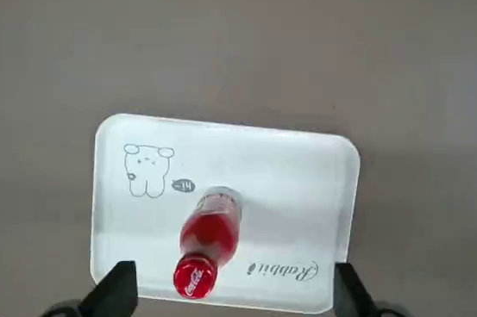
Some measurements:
How should I move, left or right, to get my gripper in line with the red cap at (195, 279)? Return JSON.
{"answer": "left"}
Would moving the gripper 0.036 m in its pointing direction leave it still before the red cap at (195, 279)? Return JSON.
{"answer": true}
